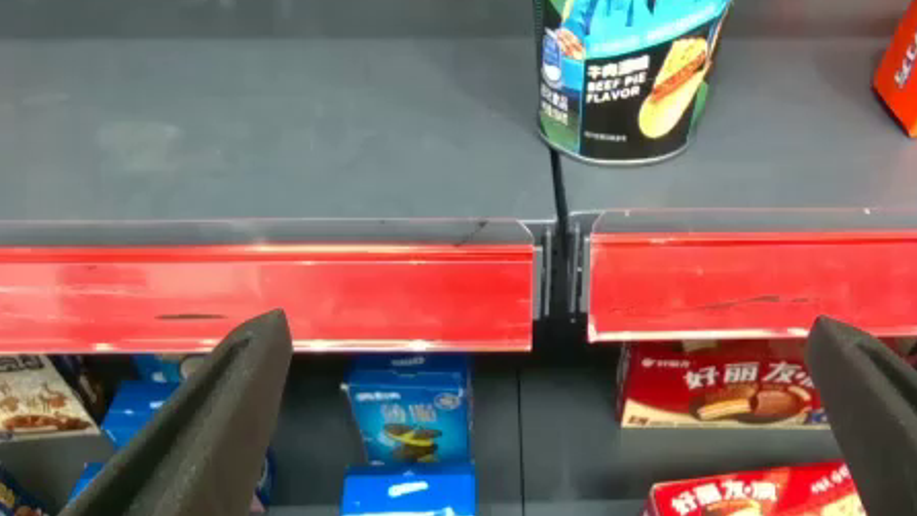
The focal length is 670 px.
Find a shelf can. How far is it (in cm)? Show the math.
Position in the image: (628, 35)
Edge pixels: (541, 75), (708, 75)
Size in the image = 708 - 541 = 167 px
Physical size ≈ 5.9 cm
Depth = focal length · physical size / size in the image = 670 · 5.9 / 167 = 23.7 cm
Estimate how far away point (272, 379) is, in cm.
11.1
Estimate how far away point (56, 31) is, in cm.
33.2
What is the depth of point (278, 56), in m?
0.31
